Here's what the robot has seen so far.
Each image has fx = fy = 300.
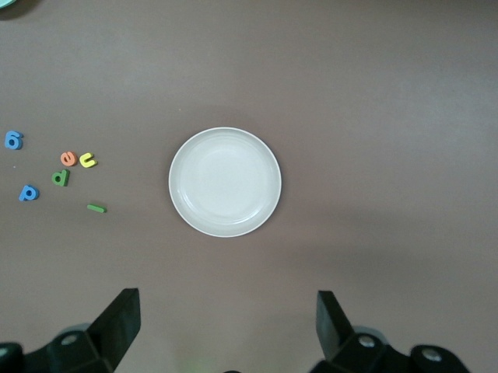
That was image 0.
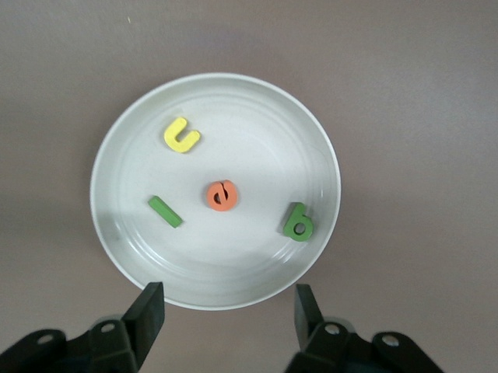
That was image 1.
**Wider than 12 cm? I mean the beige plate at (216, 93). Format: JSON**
{"answer": true}

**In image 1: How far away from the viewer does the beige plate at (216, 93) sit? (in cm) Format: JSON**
{"answer_cm": 23.0}

